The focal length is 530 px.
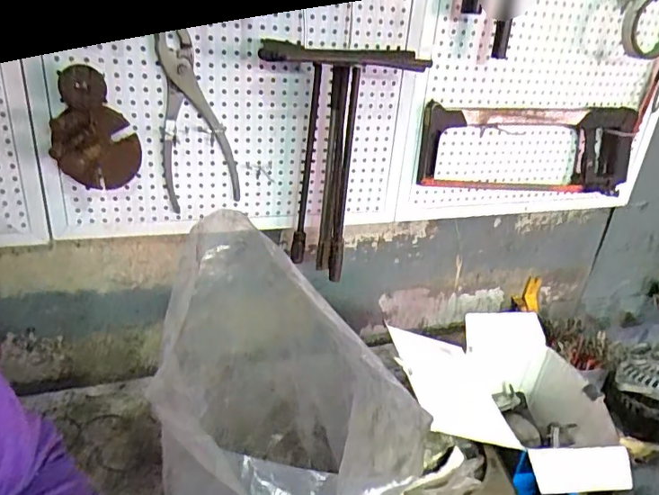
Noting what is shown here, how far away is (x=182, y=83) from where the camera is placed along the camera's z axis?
0.666 m

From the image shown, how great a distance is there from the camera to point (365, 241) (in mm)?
913

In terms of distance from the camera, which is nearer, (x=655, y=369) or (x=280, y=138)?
(x=280, y=138)

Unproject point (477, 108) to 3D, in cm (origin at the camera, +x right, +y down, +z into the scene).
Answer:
(22.5, -21.0, 80.3)

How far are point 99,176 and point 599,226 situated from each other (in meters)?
0.935

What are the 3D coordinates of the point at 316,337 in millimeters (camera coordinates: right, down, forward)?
(-13, 84, 498)

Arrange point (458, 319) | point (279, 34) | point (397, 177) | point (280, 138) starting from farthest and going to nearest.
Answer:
point (458, 319) > point (397, 177) > point (280, 138) > point (279, 34)

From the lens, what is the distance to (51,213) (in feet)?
2.298

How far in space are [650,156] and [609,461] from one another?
680 mm

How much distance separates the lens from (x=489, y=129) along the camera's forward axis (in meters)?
0.817

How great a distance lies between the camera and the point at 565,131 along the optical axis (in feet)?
2.882

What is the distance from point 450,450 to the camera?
0.541 m

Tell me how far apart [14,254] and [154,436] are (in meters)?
0.326

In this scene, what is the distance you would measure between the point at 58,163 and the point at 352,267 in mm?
494

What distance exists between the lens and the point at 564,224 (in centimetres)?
104.5

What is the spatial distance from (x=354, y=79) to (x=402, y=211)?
26.1 cm

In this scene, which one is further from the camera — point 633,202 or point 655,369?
point 633,202

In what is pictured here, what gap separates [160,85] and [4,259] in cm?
34.3

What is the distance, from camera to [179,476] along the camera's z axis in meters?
0.404

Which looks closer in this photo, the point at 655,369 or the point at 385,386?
the point at 385,386

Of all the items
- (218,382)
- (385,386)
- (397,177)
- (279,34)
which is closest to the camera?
(385,386)

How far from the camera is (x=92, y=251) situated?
0.772m

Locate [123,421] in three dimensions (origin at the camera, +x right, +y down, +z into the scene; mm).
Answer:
(-302, 255, 776)
